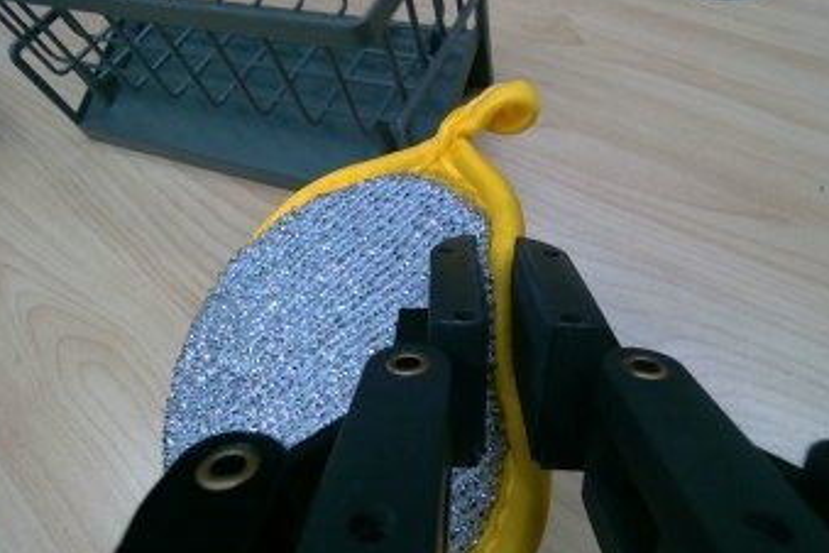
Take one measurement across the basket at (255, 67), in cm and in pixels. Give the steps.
True size ≈ 24.8 cm
Edges: (30, 79), (490, 79)
Size in pixels = 490 − 30 = 460 px
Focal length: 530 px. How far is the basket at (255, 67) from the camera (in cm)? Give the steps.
Depth = focal length × true size ÷ size in pixels = 530 × 24.8 ÷ 460 = 28.6 cm
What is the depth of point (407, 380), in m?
0.069
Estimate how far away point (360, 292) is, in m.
0.116
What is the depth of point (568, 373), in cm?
7.8
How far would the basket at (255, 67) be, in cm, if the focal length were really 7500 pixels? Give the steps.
Depth = focal length × true size ÷ size in pixels = 7500 × 24.8 ÷ 460 = 404.3 cm
